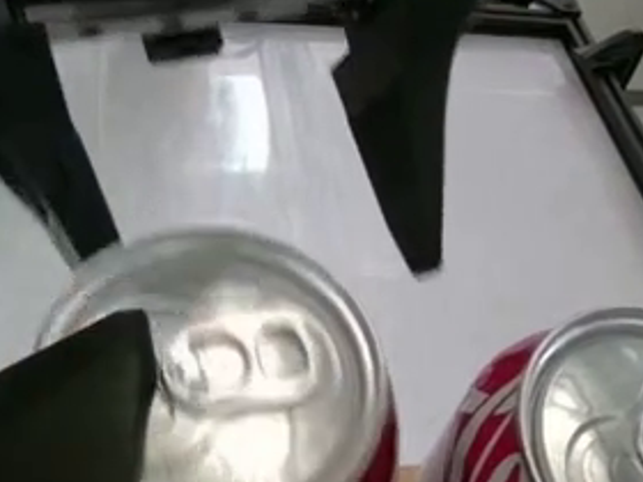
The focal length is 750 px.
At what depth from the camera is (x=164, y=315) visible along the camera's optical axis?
0.116m

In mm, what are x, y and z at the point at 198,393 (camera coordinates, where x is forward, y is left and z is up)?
(107, 17, -22)

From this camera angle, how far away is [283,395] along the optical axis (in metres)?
0.108

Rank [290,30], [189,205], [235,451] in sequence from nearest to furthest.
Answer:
[235,451] → [189,205] → [290,30]

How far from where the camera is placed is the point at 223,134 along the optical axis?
1.733 ft

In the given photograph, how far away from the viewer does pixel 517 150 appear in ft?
1.852

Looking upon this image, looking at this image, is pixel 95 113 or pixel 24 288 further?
pixel 95 113

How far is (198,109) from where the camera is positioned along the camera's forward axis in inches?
21.24

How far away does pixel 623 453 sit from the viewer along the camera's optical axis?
0.114 m

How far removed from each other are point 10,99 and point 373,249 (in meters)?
0.336

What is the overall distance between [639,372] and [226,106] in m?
0.457

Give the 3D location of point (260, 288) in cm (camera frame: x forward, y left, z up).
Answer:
(12.2, 1.0, -0.8)

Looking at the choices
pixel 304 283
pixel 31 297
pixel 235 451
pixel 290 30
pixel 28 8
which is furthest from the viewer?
pixel 290 30

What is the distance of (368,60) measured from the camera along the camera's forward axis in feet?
0.684

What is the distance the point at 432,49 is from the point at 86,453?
0.146m

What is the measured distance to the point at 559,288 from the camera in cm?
48.4

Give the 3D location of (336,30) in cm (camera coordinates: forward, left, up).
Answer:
(62.7, -1.3, 17.9)

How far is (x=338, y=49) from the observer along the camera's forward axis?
2.006ft

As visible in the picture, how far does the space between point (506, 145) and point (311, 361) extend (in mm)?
484

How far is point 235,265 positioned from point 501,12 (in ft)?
1.971

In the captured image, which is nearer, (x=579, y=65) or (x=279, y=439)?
(x=279, y=439)

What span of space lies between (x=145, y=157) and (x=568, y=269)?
0.965ft

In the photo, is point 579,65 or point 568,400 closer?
point 568,400
